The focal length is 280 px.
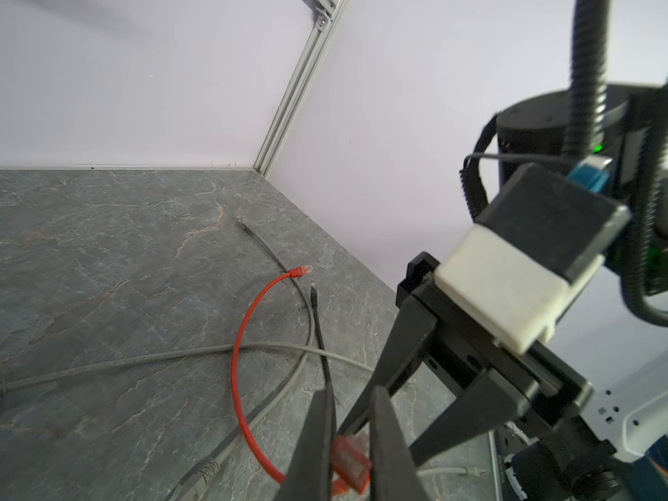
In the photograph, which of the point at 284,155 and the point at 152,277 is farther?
the point at 284,155

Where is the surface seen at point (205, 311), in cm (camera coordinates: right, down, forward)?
(-15.4, 6.8, 34.7)

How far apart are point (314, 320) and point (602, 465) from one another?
1.271ft

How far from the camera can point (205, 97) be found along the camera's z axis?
1.781 ft

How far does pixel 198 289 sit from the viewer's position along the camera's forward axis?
0.36 meters

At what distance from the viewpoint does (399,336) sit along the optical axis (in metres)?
0.15

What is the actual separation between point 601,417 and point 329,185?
64.3 centimetres

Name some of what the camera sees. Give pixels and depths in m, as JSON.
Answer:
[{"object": "red plug", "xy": [348, 461], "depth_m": 0.069}]

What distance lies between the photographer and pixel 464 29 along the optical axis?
56.8 cm

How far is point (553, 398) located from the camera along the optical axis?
0.13 meters

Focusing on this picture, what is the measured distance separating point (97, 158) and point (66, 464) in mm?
414

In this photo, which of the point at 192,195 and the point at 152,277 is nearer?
the point at 152,277

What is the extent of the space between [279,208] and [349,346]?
34.9cm

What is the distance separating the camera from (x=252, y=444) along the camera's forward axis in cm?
26.3

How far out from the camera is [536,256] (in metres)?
0.07

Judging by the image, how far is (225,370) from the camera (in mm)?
306

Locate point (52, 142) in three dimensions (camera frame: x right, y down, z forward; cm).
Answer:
(-38.0, -13.7, 39.4)

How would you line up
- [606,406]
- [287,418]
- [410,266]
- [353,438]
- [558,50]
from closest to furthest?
[353,438] → [410,266] → [287,418] → [606,406] → [558,50]
